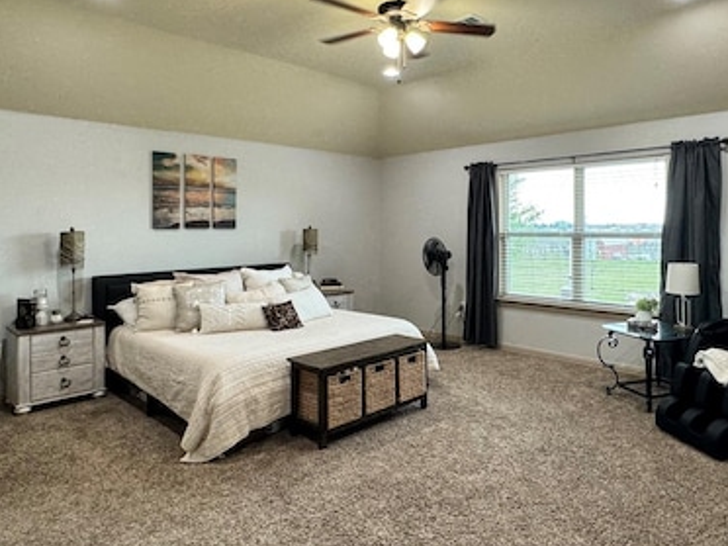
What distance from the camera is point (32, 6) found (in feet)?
11.7

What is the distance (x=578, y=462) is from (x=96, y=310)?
13.4ft

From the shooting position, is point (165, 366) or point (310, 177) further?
point (310, 177)

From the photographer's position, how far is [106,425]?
4001mm

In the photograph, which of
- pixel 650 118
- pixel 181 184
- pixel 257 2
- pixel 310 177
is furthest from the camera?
pixel 310 177

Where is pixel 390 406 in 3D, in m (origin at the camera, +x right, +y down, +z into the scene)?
(0.21, 0.93, 3.86)

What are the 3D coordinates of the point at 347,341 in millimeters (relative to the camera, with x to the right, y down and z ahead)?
(-105, 501, 4111)

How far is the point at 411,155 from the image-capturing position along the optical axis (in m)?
6.74

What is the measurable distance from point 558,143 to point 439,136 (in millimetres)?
1421

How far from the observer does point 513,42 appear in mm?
4051

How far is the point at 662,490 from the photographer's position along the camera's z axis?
109 inches

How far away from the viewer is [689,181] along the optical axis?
4306 millimetres

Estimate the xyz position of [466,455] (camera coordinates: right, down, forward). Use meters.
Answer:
(0.65, 1.10, 3.32)

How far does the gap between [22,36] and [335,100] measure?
2.82 meters

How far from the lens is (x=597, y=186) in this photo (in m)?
5.13

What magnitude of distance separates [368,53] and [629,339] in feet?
11.7

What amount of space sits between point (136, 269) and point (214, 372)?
2230 mm

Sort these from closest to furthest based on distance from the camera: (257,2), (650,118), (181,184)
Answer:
1. (257,2)
2. (650,118)
3. (181,184)

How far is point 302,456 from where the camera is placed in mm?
3377

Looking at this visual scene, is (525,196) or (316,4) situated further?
(525,196)

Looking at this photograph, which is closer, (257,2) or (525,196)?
(257,2)

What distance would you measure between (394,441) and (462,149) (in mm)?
3754

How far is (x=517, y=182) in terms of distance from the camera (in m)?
5.83
